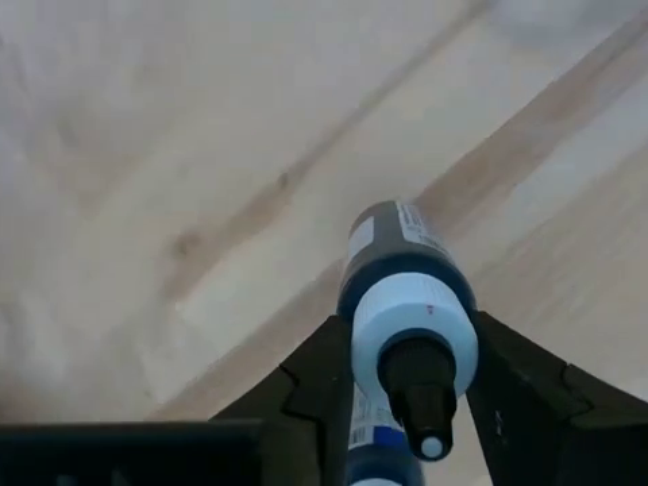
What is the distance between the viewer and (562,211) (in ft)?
0.67

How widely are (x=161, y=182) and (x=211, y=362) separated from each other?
3.84 inches

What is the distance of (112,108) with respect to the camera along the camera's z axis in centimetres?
21.5

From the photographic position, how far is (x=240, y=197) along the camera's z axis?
0.22 m

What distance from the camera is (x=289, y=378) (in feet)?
0.23

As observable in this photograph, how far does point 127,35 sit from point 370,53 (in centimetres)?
11.1

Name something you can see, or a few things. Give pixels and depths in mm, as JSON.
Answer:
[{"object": "dark blue food coloring bottle", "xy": [402, 276], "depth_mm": 101}]

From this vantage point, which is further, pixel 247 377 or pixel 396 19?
pixel 247 377

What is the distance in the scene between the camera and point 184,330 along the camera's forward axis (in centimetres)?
23.8

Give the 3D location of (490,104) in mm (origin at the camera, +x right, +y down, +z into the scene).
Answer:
(77, -64, 197)

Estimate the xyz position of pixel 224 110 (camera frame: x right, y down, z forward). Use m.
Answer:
(-0.046, -0.062, 0.210)

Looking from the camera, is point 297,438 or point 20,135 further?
point 20,135

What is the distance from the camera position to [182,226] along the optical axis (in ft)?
0.74

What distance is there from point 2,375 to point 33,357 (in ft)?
0.07

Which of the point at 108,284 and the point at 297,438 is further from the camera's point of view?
the point at 108,284

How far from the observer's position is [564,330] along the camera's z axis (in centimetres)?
21.8

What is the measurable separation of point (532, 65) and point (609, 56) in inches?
1.37

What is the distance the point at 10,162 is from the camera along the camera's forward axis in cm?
22.6
